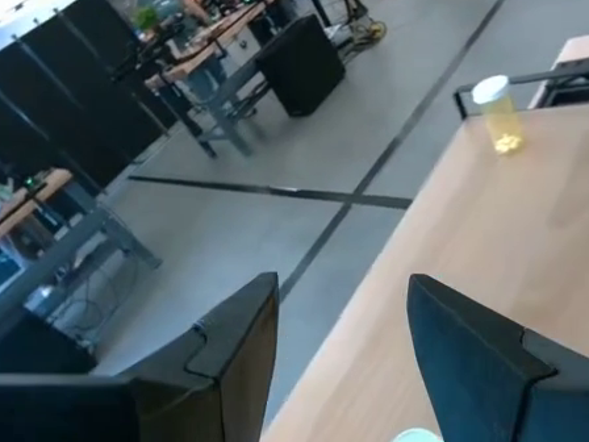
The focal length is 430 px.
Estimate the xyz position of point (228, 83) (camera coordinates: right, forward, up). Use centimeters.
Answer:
(-51.1, 331.6, 106.4)

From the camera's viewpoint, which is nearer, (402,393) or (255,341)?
(255,341)

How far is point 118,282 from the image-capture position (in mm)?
2924

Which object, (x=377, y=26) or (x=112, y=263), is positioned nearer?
(x=112, y=263)

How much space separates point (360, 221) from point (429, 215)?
169.1 centimetres

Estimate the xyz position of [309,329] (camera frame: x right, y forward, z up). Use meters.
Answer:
(0.062, 1.714, -0.437)

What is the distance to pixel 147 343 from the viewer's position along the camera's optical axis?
2261mm

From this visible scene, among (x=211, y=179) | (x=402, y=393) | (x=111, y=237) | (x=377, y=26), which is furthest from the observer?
(x=377, y=26)

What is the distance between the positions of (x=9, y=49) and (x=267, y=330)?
483.9 cm

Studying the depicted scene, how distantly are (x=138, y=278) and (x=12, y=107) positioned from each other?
2.323 meters

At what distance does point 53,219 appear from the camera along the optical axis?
8.708 feet

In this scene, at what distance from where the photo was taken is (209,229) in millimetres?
2841

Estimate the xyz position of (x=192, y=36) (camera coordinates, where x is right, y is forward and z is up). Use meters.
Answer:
(-0.800, 3.373, 1.455)

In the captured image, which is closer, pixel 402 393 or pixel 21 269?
pixel 402 393

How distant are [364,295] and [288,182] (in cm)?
241.4

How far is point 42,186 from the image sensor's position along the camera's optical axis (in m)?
2.335

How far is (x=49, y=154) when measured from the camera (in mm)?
4130

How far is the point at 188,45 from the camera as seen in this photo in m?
3.295

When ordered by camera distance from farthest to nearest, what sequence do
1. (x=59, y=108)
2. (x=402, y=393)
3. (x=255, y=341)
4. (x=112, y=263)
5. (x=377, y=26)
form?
(x=59, y=108) → (x=377, y=26) → (x=112, y=263) → (x=402, y=393) → (x=255, y=341)

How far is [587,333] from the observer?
0.216m

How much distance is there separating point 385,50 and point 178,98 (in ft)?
5.735

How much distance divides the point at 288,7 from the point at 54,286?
275.2 centimetres

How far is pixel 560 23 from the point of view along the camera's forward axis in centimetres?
230.7
